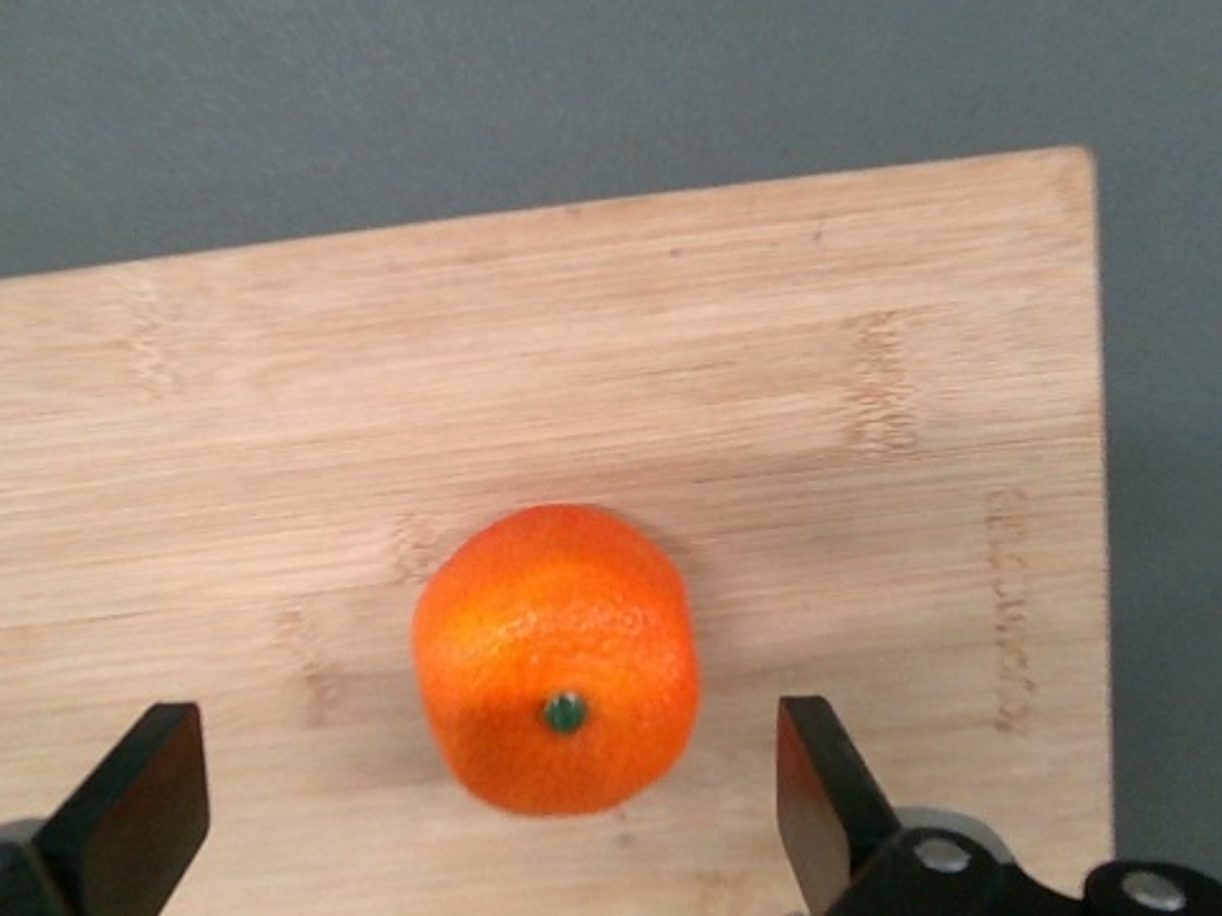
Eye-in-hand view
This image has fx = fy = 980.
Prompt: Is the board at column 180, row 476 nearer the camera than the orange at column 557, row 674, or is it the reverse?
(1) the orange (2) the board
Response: (1) the orange

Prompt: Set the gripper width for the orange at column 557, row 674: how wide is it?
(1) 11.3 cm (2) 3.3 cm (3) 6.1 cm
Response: (3) 6.1 cm

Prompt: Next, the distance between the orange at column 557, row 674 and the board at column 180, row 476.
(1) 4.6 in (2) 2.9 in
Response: (1) 4.6 in

